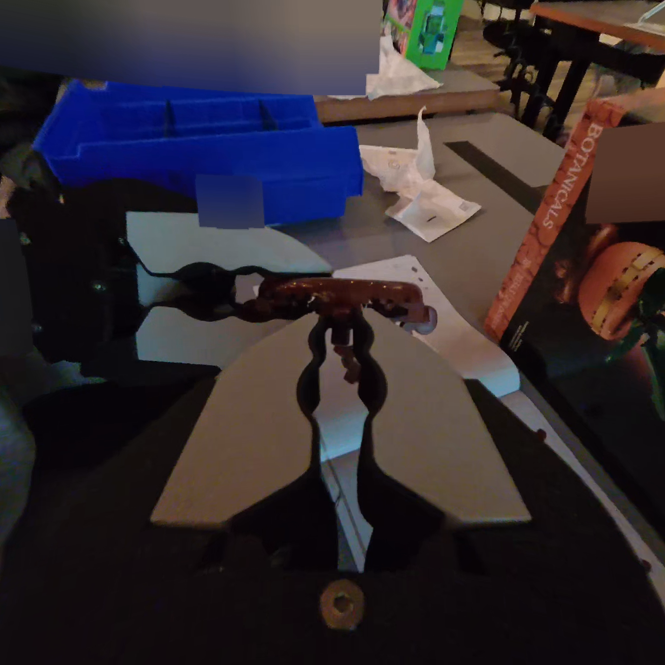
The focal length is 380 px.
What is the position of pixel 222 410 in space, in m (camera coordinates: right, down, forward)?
(-0.025, 0.018, 0.085)

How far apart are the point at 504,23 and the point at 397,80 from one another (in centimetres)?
193.9

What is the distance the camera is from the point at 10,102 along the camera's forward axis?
719 mm

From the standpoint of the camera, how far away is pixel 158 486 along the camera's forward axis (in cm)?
6.9

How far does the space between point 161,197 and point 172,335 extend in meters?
0.06

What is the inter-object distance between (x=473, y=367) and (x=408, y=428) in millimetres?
247

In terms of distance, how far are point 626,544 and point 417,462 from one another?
35 millimetres

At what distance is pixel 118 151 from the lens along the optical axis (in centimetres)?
34.2

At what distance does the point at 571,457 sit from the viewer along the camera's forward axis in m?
0.27

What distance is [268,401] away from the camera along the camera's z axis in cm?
8.7

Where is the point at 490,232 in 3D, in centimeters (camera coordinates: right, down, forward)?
(19.5, -12.0, 46.0)

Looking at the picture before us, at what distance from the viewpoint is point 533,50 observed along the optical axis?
1953 mm

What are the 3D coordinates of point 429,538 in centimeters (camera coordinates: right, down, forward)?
(1.7, 3.6, 6.3)

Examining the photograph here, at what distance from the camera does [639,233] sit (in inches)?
8.03

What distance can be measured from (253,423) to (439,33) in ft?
3.00

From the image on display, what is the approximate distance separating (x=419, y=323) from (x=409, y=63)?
791mm

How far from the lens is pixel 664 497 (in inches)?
8.69

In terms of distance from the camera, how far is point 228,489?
0.07m
